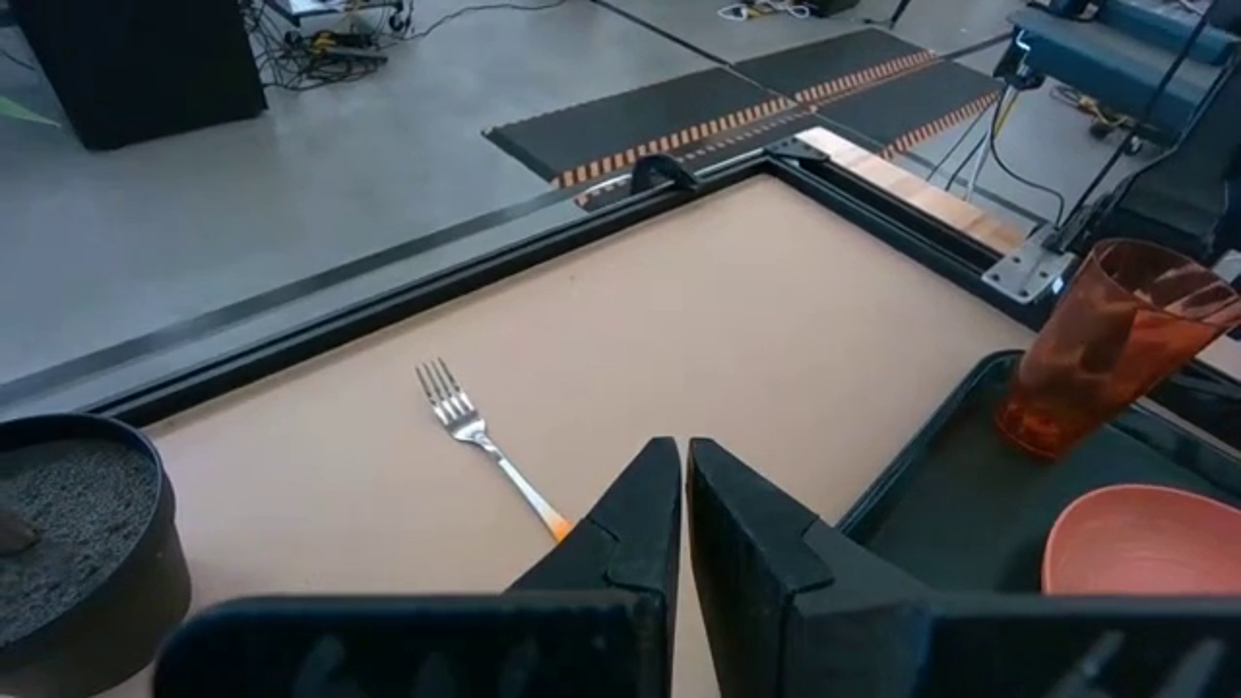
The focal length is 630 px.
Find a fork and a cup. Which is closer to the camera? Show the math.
Fork: pixel (458, 415), depth ≈ 47.0 cm
Cup: pixel (1148, 307), depth ≈ 38.6 cm
Comparison: 38.6 < 47.0
Closer: cup
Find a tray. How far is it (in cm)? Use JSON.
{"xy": [954, 514], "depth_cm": 46.6}
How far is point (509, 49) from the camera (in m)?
3.11
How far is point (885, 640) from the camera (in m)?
0.04
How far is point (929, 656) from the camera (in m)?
0.04
